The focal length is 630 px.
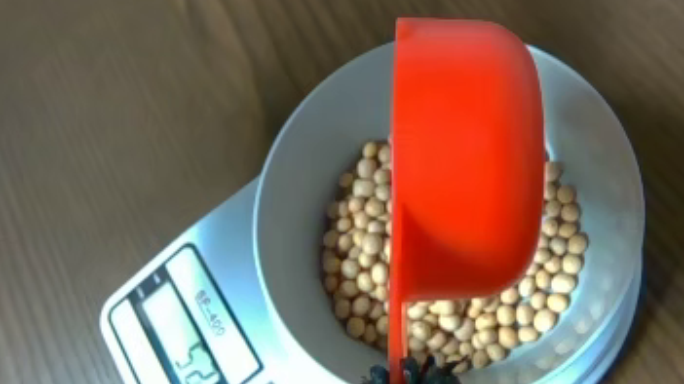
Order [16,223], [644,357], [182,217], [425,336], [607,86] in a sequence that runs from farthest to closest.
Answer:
1. [16,223]
2. [182,217]
3. [607,86]
4. [644,357]
5. [425,336]

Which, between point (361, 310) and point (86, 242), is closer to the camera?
point (361, 310)

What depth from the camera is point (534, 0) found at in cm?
29.3

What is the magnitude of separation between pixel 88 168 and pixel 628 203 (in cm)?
27.3

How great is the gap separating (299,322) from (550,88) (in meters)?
0.110

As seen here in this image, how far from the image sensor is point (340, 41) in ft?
1.047

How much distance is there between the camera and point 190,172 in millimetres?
323

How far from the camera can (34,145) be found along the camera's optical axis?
0.359 meters

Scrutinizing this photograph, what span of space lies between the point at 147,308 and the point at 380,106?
143 millimetres

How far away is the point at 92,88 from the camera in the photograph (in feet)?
1.177

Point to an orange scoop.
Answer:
(468, 151)

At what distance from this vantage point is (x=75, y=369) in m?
0.309

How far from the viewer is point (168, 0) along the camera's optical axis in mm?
361

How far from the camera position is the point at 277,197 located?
0.216 m

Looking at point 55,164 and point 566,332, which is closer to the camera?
point 566,332

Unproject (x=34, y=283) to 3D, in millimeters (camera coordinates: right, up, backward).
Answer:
(-155, -47, -332)

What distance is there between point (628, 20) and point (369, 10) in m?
0.123

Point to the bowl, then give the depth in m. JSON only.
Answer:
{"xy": [614, 178], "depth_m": 0.184}

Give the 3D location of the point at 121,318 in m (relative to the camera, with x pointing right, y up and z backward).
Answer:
(-0.098, -0.057, -0.291)
